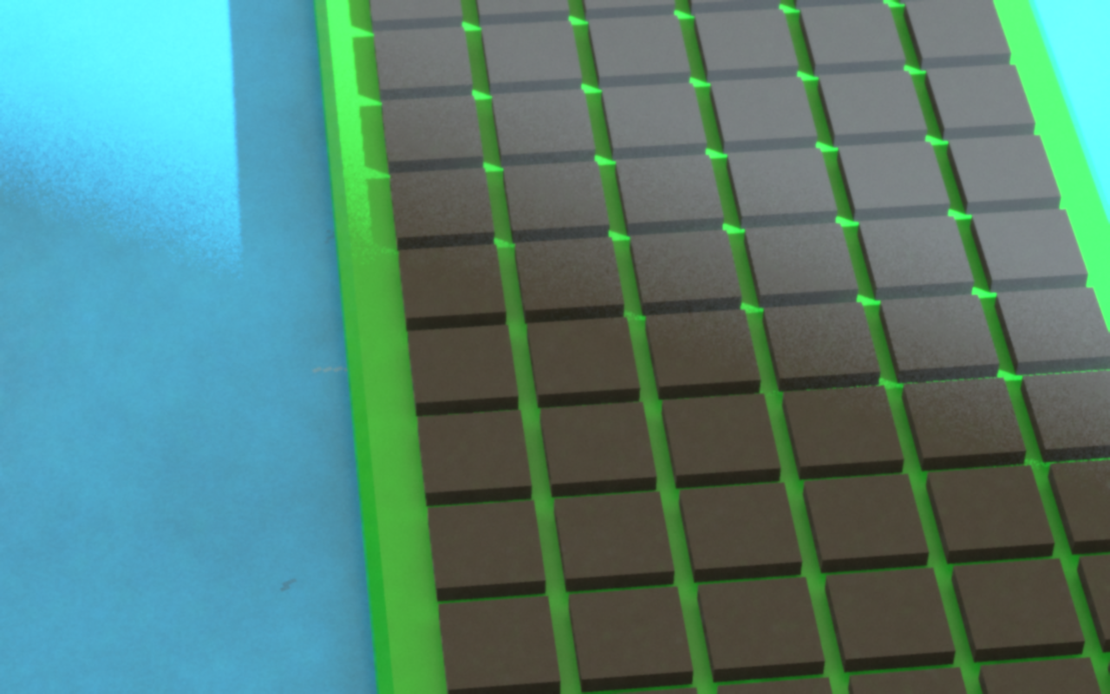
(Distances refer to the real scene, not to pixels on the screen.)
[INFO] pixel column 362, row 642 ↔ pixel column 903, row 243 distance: 4.5 inches
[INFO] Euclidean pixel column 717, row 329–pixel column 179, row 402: 3.5 inches
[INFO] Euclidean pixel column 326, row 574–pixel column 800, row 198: 4.1 inches
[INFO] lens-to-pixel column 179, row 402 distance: 19.4 inches
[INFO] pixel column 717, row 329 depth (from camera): 19.1 inches
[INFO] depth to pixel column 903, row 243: 19.7 inches
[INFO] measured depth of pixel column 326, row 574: 18.4 inches
